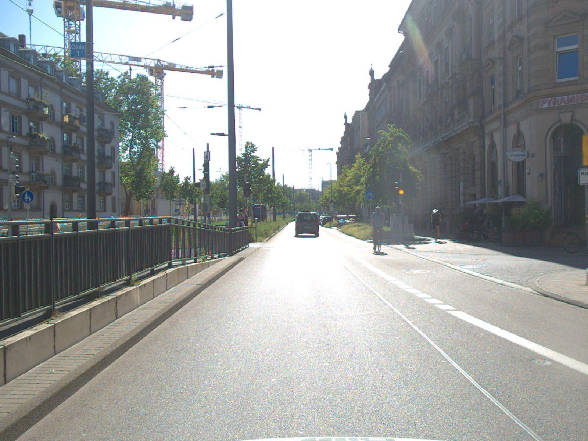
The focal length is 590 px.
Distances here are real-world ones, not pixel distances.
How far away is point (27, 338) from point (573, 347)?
232 inches

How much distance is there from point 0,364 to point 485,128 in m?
32.1

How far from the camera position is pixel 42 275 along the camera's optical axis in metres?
5.96

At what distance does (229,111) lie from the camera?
24.3m

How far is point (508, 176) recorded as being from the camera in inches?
1171

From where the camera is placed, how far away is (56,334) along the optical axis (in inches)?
233

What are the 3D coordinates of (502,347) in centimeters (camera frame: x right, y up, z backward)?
(246, -143, -692)

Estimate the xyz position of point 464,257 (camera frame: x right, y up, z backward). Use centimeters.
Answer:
(581, -120, -1999)

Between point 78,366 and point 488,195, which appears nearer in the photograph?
point 78,366

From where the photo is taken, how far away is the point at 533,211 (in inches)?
981

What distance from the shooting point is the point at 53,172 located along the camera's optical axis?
6129 centimetres

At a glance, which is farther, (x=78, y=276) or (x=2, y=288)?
(x=78, y=276)

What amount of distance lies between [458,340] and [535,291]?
213 inches

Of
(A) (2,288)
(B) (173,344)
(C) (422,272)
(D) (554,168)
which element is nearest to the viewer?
(A) (2,288)

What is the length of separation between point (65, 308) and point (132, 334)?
2.60 ft

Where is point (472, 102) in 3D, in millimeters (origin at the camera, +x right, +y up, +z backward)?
(10339, 6505, -33961)

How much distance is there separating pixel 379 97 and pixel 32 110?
4269 cm

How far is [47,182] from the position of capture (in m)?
58.2

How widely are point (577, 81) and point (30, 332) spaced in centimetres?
2455

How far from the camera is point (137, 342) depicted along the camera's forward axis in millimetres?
6950

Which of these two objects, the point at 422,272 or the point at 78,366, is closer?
the point at 78,366

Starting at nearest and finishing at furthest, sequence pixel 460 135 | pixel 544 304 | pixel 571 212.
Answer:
pixel 544 304 < pixel 571 212 < pixel 460 135

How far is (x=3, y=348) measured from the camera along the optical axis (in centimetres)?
492
